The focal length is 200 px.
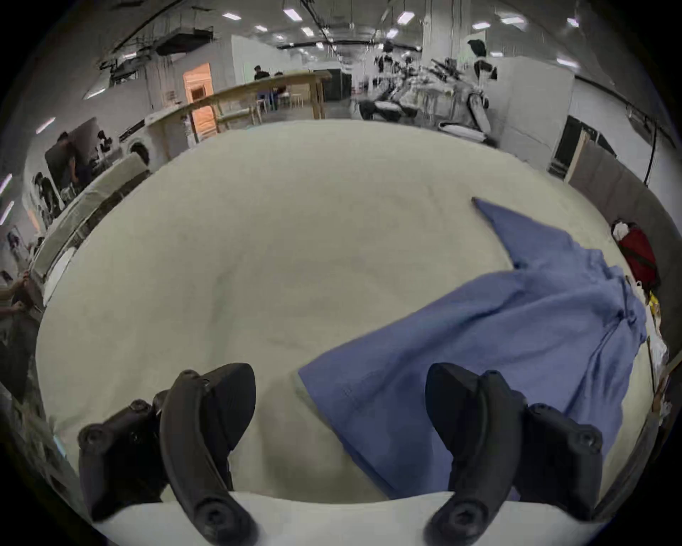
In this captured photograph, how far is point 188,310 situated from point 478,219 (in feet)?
1.090

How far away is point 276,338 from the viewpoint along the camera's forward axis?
0.422ft

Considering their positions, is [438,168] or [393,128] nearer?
[438,168]

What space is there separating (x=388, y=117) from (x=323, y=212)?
3.538 meters

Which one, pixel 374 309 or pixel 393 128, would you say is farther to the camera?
pixel 393 128

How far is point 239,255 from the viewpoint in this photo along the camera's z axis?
0.575 ft

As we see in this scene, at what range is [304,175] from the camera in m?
0.284

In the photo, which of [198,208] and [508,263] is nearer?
[508,263]

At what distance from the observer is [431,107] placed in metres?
2.791

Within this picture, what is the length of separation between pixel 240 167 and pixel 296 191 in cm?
19.5

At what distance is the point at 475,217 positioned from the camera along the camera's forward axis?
21.9cm

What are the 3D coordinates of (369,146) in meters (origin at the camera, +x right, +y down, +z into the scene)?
(0.064, -0.287, 0.394)

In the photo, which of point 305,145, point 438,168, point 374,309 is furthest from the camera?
point 305,145

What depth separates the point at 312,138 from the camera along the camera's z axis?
0.451 meters

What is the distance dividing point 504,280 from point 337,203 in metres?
0.192

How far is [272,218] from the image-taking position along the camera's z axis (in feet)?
0.692

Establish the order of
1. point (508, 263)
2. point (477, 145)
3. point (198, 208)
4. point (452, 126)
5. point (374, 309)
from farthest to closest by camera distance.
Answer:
point (452, 126) > point (477, 145) > point (198, 208) > point (508, 263) > point (374, 309)

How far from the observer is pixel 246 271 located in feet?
0.536

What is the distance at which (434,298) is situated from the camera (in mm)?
145

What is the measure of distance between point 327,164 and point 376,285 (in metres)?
0.259

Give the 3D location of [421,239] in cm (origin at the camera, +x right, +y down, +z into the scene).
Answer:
(7.9, -3.4, 18.7)

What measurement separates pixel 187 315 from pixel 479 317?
0.228 m

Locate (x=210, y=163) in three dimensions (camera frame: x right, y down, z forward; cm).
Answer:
(-33.2, -27.9, 39.2)
